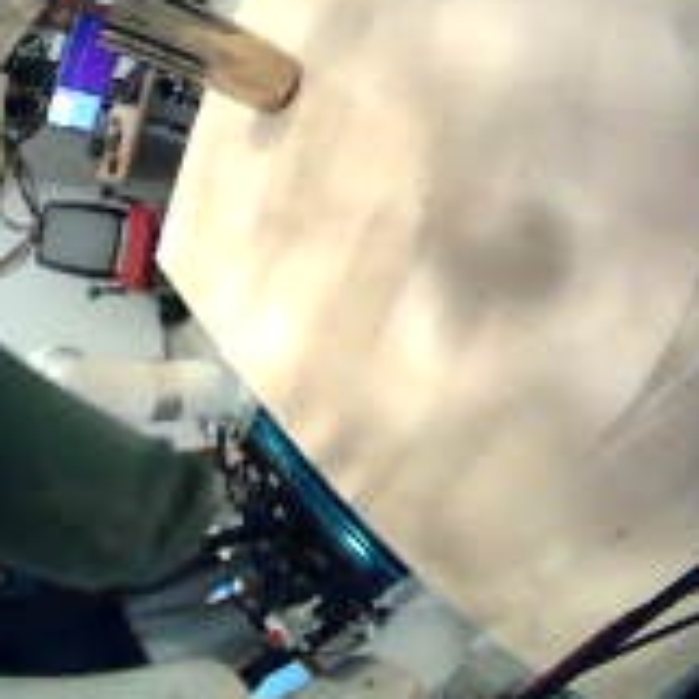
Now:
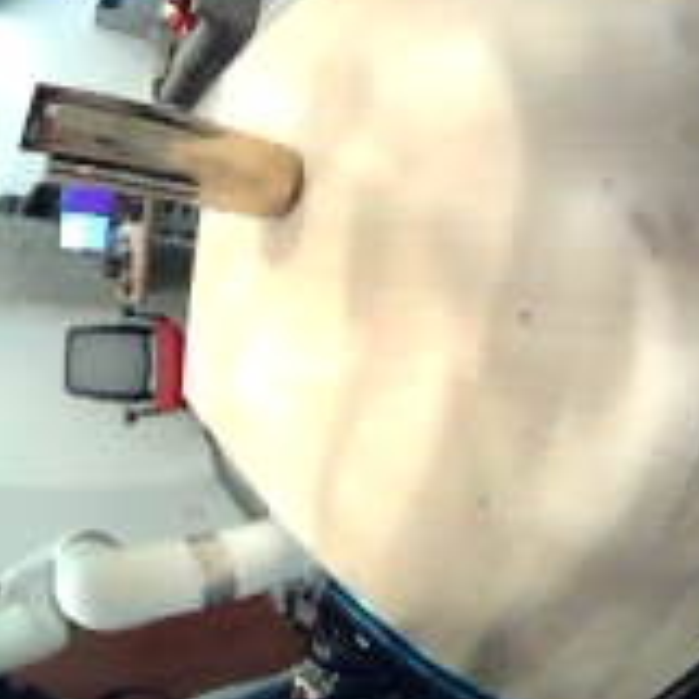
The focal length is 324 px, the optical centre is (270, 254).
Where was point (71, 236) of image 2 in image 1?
[60, 112]
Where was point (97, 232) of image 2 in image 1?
[87, 112]
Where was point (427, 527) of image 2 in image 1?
[335, 353]
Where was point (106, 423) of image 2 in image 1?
[70, 294]
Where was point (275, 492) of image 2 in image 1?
[224, 337]
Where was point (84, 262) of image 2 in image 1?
[70, 139]
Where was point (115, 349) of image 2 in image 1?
[88, 226]
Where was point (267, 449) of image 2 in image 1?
[224, 297]
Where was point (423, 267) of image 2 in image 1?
[369, 161]
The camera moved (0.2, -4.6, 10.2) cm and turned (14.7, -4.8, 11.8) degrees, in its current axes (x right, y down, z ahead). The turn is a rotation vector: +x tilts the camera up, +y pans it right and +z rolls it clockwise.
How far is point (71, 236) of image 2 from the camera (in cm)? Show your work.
Same point in image 1: (60, 112)
Lens distortion: too large to triangulate
Depth by eye ≈ 190.4 cm
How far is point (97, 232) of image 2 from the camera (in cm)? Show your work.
Same point in image 1: (87, 112)
Lens distortion: too large to triangulate
Depth by eye ≈ 197.8 cm
